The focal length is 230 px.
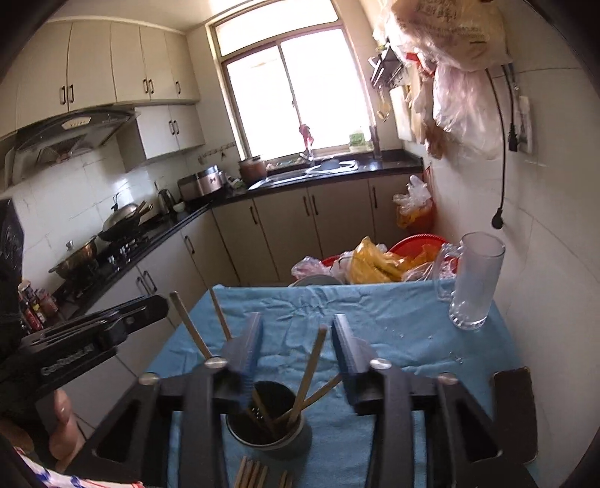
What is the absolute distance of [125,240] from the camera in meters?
1.089

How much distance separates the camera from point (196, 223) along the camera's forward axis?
1.430 meters

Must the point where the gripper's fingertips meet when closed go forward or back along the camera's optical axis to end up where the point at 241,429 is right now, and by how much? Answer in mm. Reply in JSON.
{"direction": "forward", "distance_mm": 69}

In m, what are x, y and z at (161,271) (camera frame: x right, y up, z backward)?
(-0.747, -0.066, -1.126)

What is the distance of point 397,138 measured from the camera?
1432 mm

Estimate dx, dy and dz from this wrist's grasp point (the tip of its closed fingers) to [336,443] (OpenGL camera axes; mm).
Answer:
(52, -202, -96)

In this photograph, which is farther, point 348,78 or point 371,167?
point 348,78

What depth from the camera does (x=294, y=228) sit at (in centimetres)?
151.2

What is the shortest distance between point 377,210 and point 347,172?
290 mm

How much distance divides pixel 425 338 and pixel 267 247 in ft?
4.588

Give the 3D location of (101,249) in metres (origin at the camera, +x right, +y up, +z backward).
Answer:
(-1.324, 0.070, -1.154)

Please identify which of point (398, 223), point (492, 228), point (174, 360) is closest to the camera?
point (174, 360)

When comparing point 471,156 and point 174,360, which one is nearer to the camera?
point 174,360

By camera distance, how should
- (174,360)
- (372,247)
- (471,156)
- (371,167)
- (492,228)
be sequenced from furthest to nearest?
1. (371,167)
2. (372,247)
3. (471,156)
4. (492,228)
5. (174,360)

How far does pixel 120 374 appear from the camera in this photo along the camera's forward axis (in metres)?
0.750

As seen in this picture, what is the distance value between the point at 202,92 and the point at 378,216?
188.5 centimetres

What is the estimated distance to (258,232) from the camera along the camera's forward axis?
5.234 ft

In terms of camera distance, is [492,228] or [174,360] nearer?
[174,360]

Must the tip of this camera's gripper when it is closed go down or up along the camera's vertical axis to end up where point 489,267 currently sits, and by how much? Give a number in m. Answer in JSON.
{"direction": "up", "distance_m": 0.025}

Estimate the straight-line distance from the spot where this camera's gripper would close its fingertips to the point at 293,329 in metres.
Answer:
0.320

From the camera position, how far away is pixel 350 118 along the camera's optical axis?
1569 mm

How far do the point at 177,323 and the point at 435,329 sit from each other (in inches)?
51.24

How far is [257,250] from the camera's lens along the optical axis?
5.510 feet

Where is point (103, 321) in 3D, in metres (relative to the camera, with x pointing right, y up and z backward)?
(-0.101, -0.033, -0.086)

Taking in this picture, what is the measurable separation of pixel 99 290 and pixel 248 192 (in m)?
1.094

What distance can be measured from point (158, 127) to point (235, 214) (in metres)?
0.950

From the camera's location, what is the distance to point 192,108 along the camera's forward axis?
1.634 metres
